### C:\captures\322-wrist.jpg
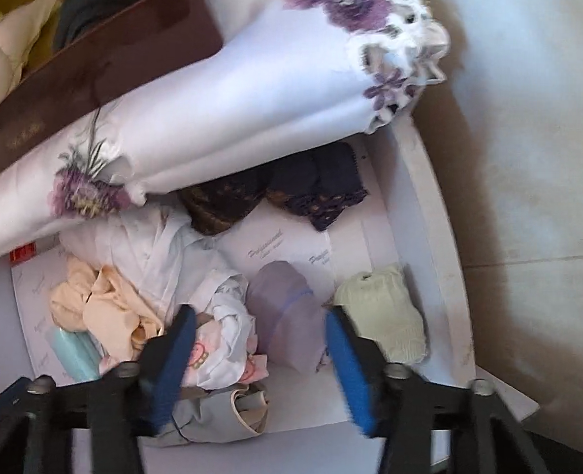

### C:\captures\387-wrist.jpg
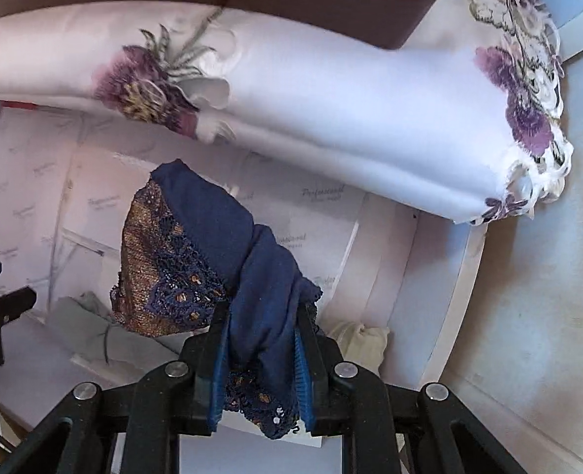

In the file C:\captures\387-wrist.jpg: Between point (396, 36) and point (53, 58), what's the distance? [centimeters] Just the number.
18.5
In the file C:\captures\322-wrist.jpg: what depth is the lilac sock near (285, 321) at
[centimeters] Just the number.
24.4
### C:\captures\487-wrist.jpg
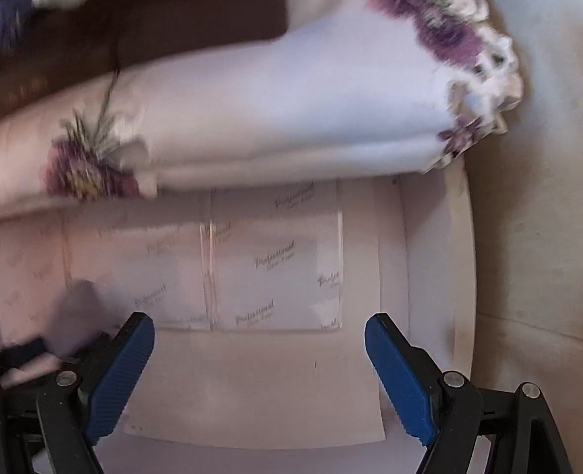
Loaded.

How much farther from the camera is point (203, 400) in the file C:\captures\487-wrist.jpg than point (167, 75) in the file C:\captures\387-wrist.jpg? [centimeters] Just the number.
12.2
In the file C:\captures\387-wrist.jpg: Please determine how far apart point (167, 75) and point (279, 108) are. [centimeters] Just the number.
5.7
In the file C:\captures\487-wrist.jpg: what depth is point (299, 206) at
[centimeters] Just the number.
25.9
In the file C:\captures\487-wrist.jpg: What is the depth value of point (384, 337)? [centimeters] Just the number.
10.5
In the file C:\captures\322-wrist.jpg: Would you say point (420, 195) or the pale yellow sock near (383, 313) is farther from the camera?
pale yellow sock near (383, 313)
